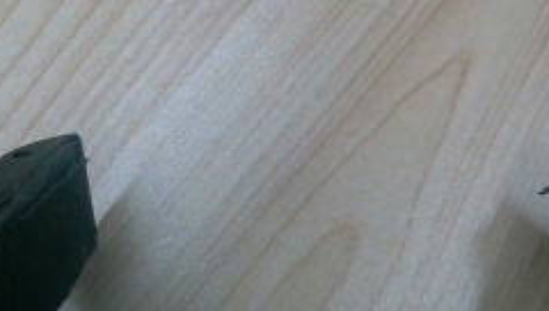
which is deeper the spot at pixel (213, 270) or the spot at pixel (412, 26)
the spot at pixel (412, 26)
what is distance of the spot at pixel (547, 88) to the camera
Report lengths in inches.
approx. 4.3 inches
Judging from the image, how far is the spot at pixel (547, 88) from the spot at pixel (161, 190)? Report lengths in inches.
approx. 3.4 inches
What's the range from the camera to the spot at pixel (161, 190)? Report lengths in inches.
approx. 4.0 inches
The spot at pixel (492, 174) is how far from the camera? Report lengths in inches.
approx. 4.0 inches
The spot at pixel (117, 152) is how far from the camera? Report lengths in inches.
approx. 4.1 inches
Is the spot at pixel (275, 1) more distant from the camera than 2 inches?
yep
